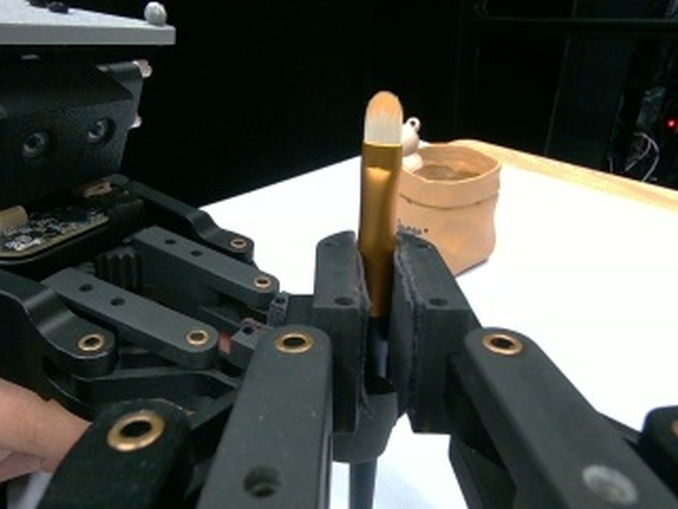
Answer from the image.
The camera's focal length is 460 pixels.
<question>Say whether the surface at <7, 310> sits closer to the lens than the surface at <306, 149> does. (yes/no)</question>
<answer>yes</answer>
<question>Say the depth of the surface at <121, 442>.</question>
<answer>53 millimetres or so.</answer>
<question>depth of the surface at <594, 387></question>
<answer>242 millimetres.</answer>
